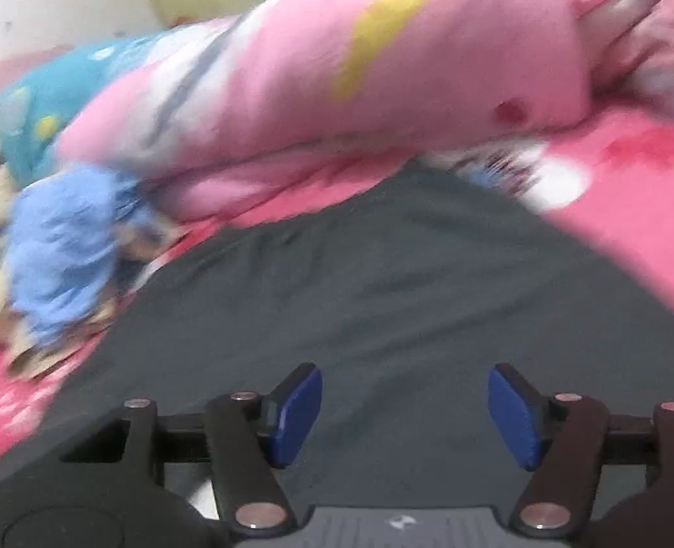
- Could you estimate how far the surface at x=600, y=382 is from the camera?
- 222 millimetres
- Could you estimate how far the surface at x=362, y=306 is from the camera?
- 370 millimetres
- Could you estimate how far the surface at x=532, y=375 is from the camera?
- 248 millimetres
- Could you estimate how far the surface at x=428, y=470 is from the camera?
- 217 millimetres
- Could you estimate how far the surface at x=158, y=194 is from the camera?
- 692 millimetres
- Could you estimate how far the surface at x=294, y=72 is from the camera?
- 519 millimetres
